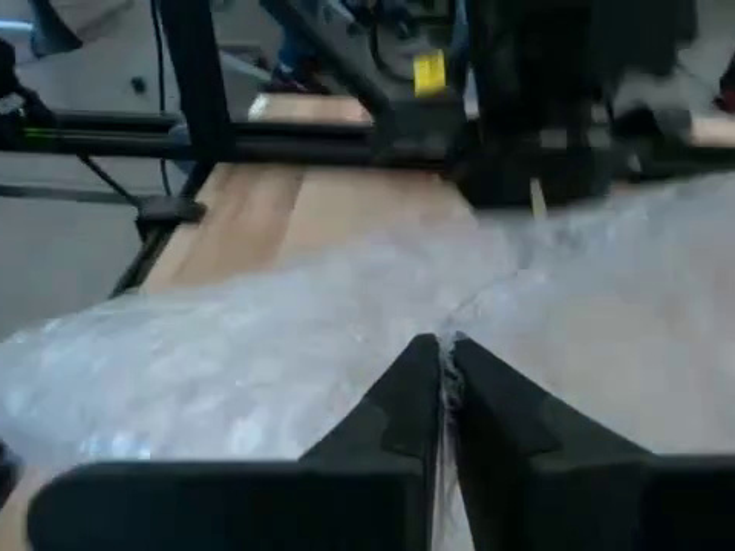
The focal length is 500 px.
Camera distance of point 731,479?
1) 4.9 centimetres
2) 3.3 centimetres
2
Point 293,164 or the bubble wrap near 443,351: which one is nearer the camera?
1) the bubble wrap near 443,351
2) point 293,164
1
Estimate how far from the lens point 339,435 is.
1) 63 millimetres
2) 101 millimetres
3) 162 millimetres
1
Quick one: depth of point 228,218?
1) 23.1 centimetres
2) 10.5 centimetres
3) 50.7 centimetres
3
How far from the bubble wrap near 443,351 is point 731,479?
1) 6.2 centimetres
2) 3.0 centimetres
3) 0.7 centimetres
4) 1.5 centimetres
1
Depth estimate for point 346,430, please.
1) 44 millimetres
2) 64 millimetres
2
